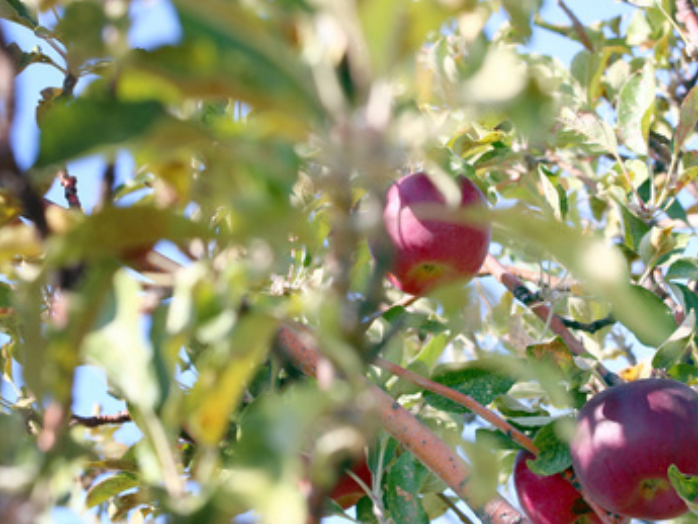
> distance camera the red apple at (642, 446)
about 78.5 cm
> Out of the tree branch at (460, 401) and the green leaf at (126, 346), which is closer in?
the green leaf
> Please estimate how far the red apple at (642, 446) lies from the tree branch at (460, 401).
about 11.2 cm
